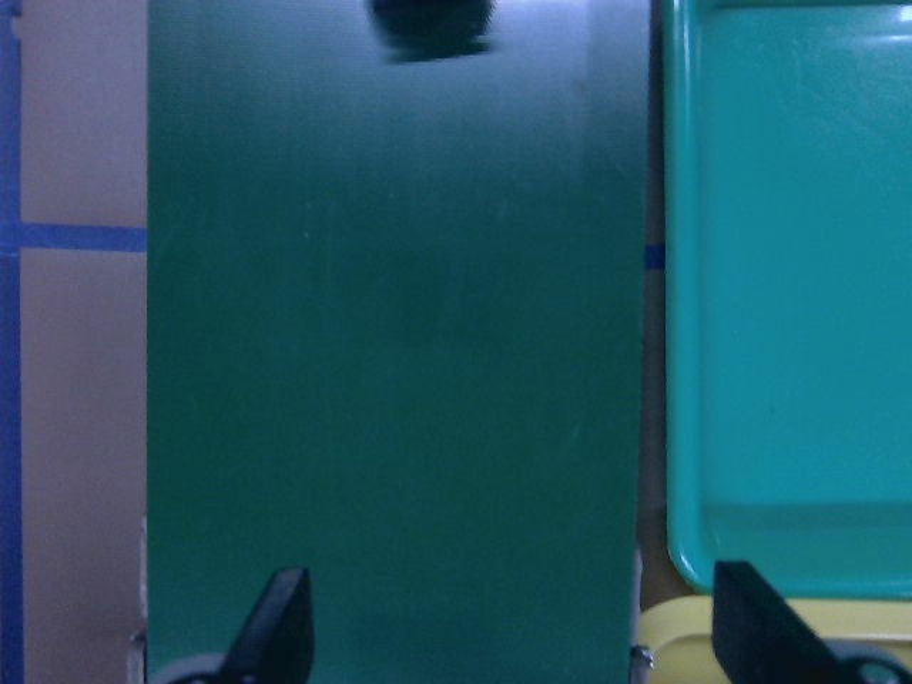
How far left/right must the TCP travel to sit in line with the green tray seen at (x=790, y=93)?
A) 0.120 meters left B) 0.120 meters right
B
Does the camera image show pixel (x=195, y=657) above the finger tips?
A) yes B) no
B
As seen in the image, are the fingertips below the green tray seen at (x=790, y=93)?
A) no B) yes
B
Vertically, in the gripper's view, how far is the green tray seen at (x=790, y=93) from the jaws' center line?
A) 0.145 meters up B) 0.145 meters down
A
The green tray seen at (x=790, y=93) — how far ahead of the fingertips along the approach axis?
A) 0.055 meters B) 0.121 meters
B
